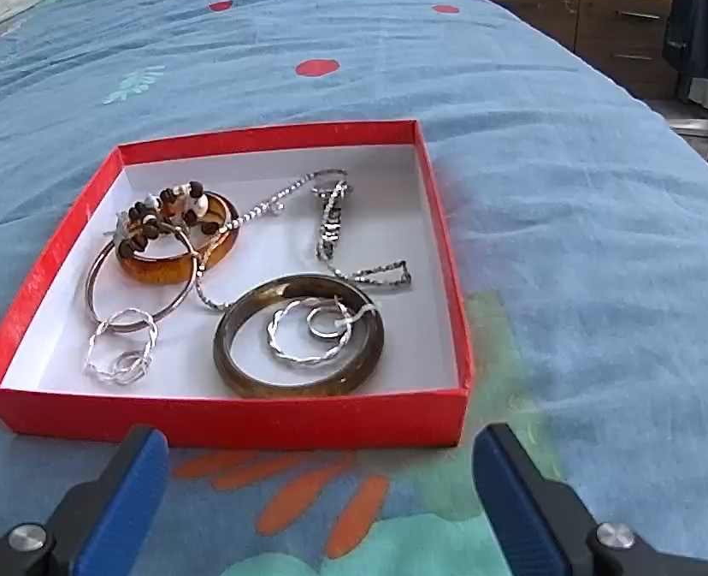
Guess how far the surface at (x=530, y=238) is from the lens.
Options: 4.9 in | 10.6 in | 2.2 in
10.6 in
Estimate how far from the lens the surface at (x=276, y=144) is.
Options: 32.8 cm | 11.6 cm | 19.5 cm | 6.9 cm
32.8 cm
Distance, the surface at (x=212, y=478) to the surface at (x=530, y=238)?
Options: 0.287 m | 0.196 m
0.196 m
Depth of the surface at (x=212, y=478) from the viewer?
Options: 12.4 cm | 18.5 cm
18.5 cm
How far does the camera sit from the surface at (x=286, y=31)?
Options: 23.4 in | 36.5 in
23.4 in
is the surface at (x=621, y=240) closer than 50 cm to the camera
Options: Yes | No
Yes
